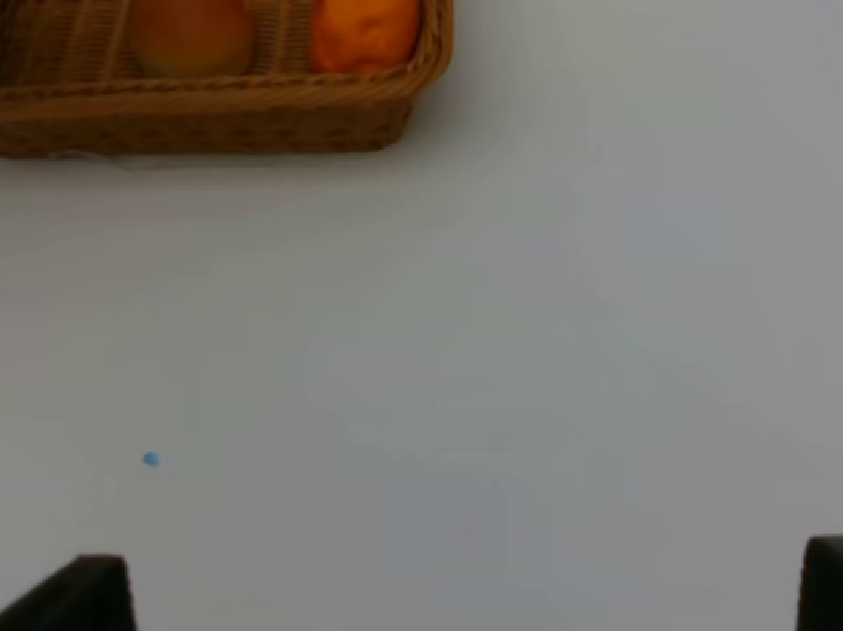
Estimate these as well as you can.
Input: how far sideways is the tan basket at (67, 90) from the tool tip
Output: Probably 177 millimeters left.
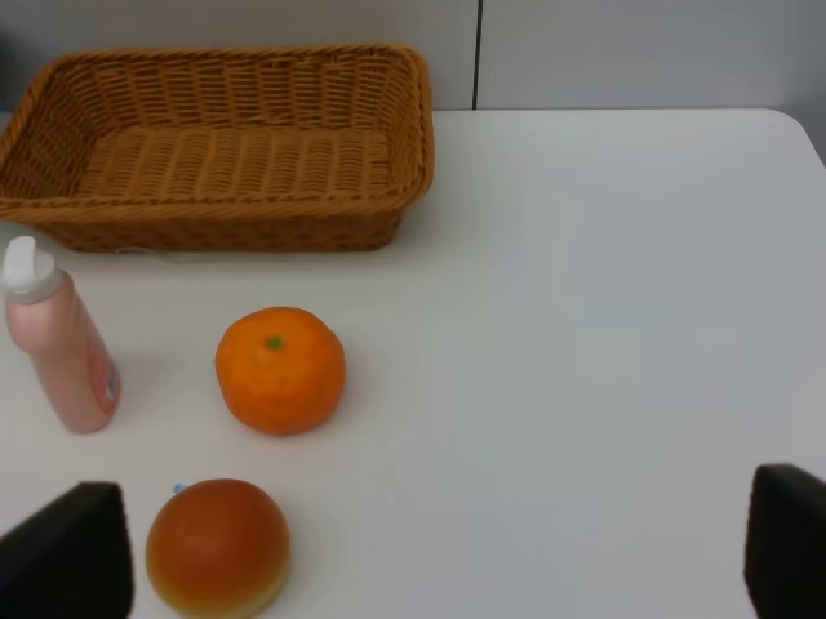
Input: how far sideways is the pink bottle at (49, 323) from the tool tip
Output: Probably 183 millimeters left.
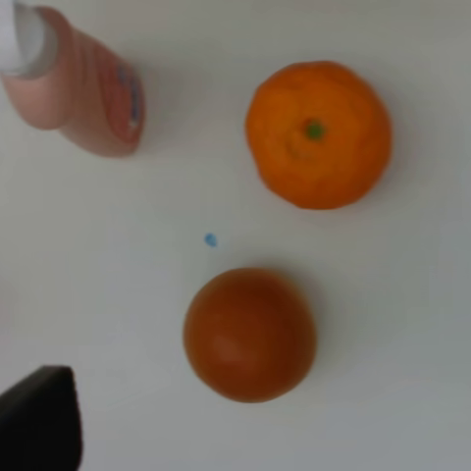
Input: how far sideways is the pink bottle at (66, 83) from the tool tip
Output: Probably 99 millimeters left.
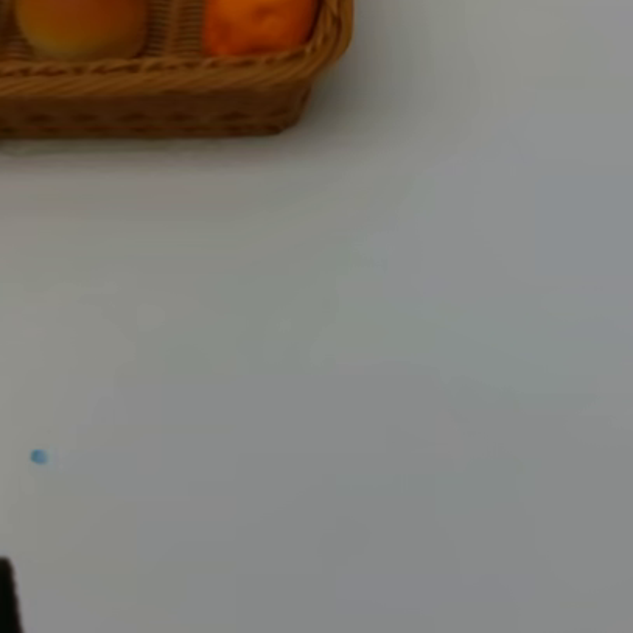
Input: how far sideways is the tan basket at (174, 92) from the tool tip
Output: Probably 76 millimeters left.
